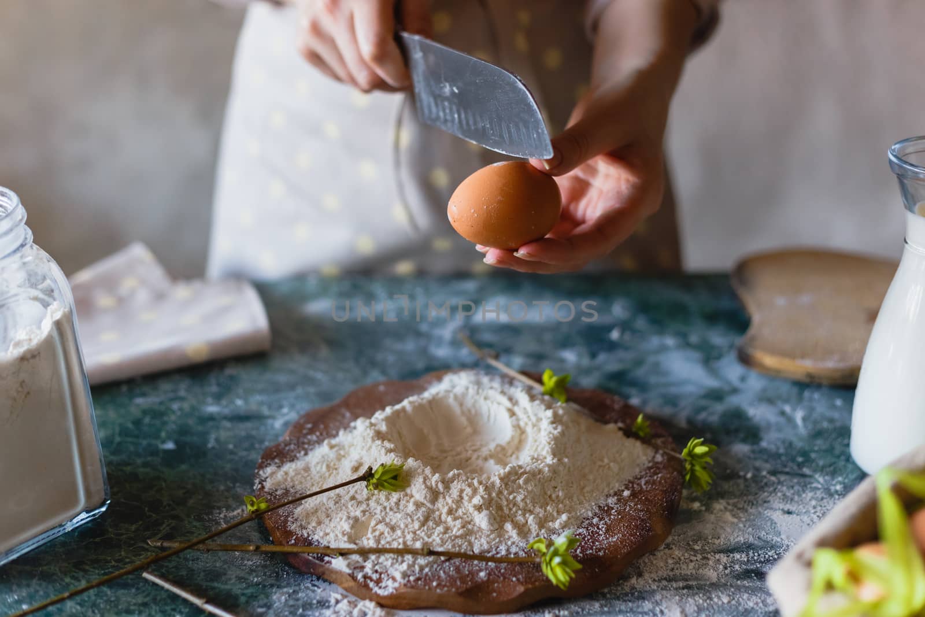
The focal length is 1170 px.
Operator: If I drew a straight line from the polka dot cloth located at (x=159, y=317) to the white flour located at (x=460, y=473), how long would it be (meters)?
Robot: 0.293 meters or so.
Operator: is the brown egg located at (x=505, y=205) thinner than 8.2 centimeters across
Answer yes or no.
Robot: Yes
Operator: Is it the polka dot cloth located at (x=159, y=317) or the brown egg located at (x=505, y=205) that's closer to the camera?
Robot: Pretty sure it's the brown egg.
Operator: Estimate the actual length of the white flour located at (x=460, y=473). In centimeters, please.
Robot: It comes to about 19.0 centimeters.
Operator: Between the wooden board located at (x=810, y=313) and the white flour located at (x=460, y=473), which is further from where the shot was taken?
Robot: The more distant is the wooden board.
